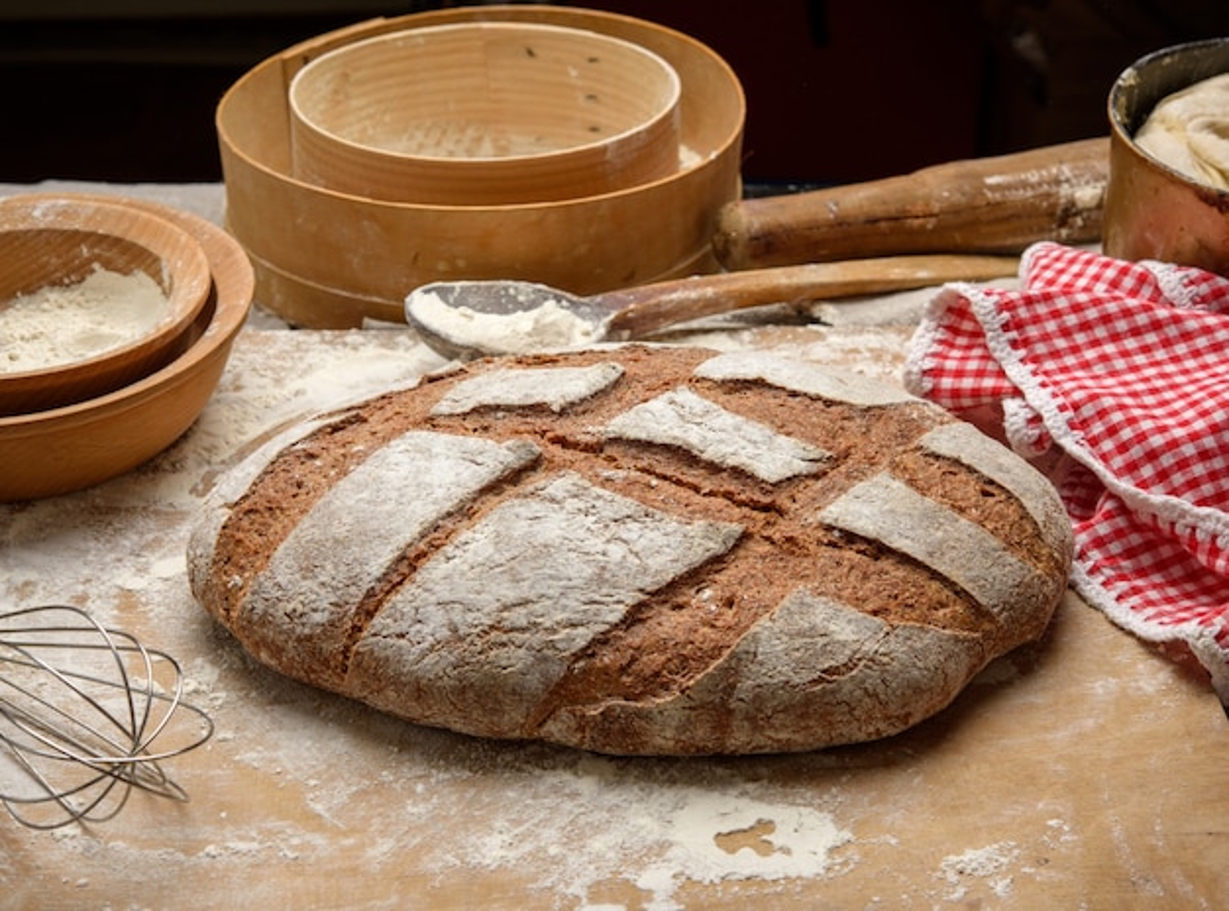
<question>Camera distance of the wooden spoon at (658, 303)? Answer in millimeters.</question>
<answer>958</answer>
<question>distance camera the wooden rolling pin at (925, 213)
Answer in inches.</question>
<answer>39.8</answer>
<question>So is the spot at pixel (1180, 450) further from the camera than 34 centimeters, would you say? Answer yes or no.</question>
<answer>yes</answer>
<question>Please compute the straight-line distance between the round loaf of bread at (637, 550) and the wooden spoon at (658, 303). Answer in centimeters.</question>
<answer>21.3</answer>
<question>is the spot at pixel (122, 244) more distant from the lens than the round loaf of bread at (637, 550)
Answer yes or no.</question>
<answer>yes</answer>
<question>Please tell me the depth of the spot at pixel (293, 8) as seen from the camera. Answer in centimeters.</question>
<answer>115.8</answer>
